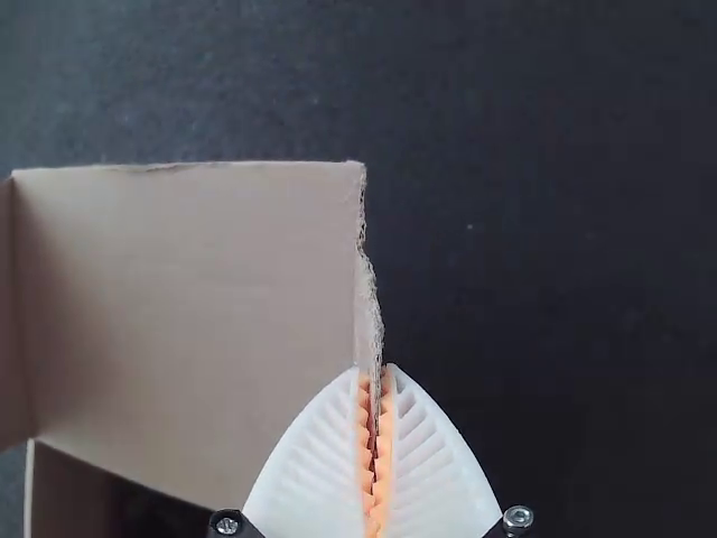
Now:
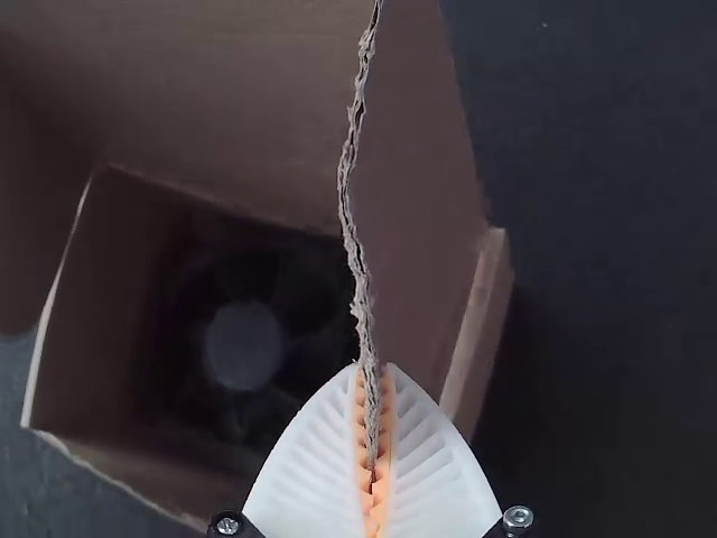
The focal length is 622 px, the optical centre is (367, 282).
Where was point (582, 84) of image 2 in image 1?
[507, 298]
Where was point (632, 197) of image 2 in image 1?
[553, 425]
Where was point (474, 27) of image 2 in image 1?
[395, 232]
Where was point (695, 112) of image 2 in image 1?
[633, 316]
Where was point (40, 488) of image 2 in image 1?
out of view
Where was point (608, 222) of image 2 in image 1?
[526, 452]
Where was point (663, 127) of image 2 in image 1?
[595, 340]
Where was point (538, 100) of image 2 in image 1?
[459, 321]
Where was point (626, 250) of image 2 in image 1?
[543, 479]
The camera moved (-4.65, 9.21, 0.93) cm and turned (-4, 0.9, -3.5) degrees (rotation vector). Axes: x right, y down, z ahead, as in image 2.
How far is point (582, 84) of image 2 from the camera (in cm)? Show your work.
In image 1: (507, 298)
Lens distortion: too large to triangulate
Estimated depth ≈ 28.3 cm
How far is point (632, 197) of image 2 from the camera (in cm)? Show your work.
In image 1: (553, 425)
Lens distortion: too large to triangulate
Estimated depth ≈ 26.5 cm
